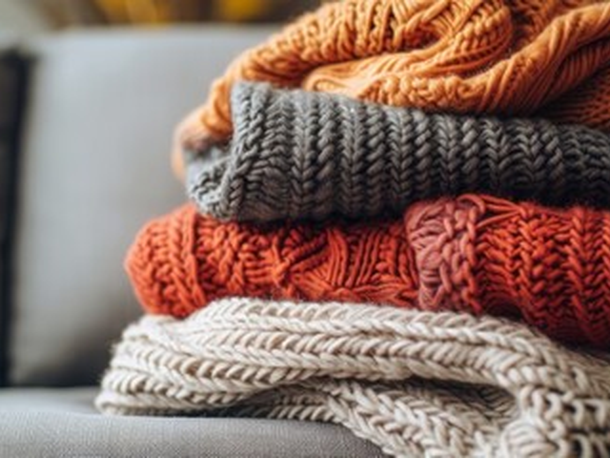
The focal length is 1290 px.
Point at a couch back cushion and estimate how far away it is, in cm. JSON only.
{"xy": [100, 182], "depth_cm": 124.6}
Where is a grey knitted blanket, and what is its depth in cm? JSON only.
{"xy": [448, 163], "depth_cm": 85.7}
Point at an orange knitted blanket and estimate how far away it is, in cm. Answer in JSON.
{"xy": [475, 264], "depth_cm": 81.7}
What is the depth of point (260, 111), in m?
0.870
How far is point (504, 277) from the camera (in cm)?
81.6
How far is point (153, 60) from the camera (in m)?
1.294
